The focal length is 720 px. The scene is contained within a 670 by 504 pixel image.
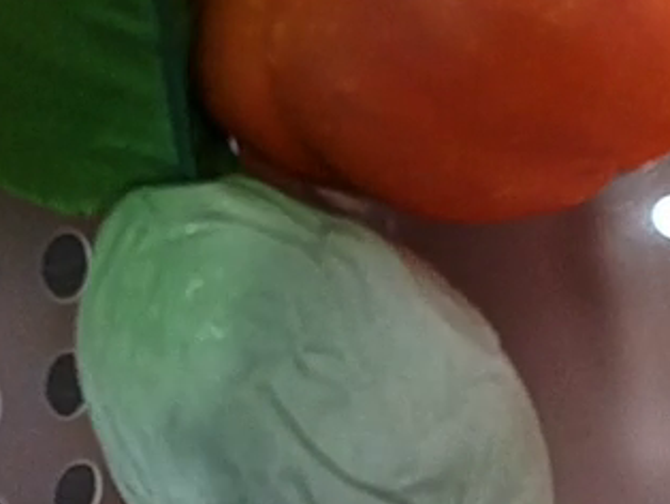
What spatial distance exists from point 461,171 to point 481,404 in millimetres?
22

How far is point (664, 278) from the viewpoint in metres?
0.102

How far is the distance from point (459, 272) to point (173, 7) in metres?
0.068

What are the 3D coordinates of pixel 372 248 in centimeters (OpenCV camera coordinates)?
(0.4, 0.0, 6.9)

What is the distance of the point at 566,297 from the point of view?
10.9cm

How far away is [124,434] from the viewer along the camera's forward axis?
6.6cm

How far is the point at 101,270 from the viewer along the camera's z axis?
69mm

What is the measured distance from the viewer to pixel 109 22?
0.065 meters

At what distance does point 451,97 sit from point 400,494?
0.036 metres

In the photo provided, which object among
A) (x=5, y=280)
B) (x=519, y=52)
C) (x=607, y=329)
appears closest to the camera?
(x=519, y=52)

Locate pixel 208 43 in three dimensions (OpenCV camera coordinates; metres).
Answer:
(-0.013, -0.021, 0.071)

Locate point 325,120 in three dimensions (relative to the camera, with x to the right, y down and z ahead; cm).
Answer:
(-0.1, -1.2, 6.6)

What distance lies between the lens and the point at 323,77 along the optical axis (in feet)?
0.209

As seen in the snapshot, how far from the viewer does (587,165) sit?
0.214ft

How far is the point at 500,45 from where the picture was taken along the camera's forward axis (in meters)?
0.055

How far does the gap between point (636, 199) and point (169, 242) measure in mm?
73

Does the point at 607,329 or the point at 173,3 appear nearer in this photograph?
the point at 173,3

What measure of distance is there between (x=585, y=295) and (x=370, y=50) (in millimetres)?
65

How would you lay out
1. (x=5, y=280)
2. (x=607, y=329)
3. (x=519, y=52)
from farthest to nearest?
(x=607, y=329) → (x=5, y=280) → (x=519, y=52)

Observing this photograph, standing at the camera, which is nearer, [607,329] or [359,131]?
[359,131]

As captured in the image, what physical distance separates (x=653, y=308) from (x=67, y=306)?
0.276 ft

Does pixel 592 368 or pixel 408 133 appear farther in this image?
pixel 592 368

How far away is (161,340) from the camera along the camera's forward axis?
6.3cm
